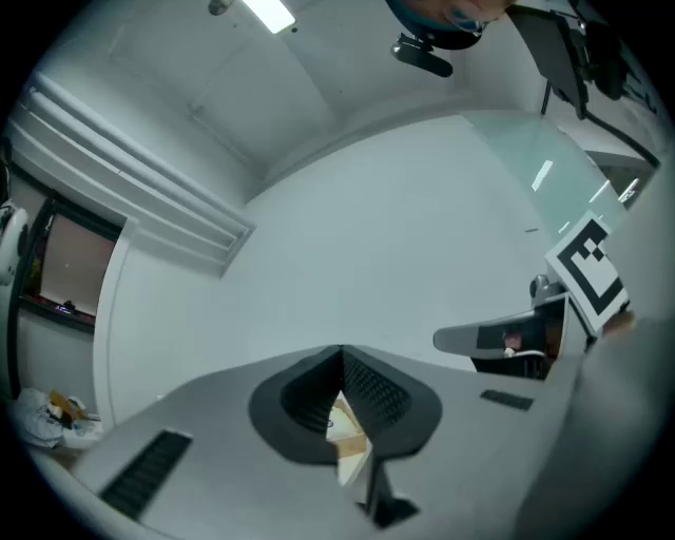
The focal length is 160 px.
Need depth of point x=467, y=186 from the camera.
Looks like 67.5 cm.

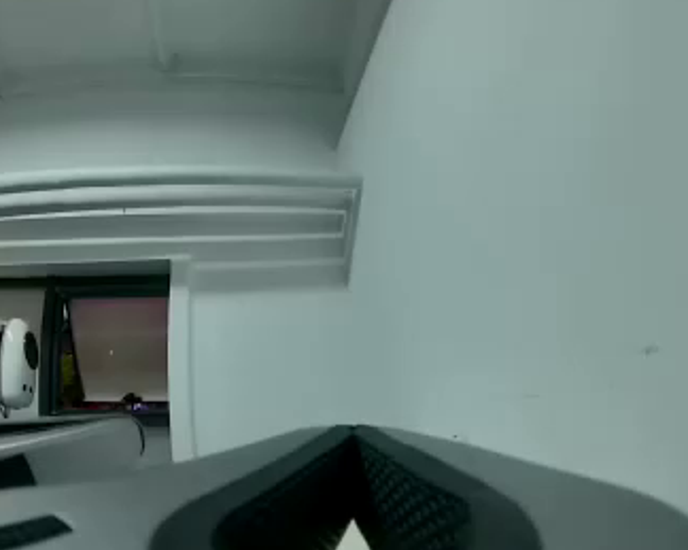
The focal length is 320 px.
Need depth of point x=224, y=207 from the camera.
Looks like 157.6 cm.

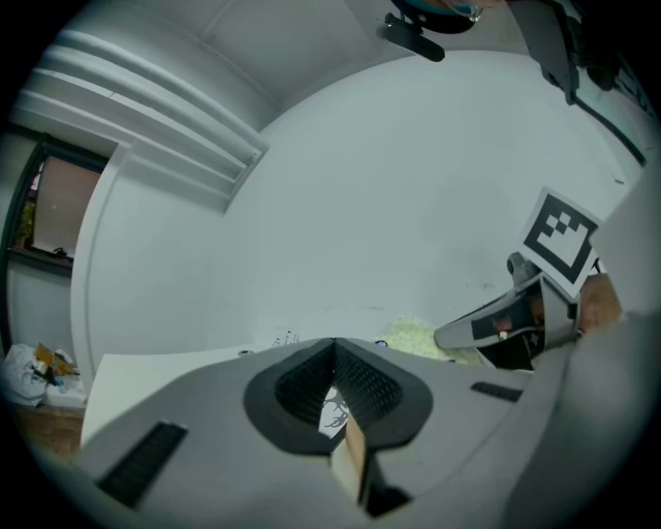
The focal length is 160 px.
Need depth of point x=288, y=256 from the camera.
Looks like 61.1 cm.

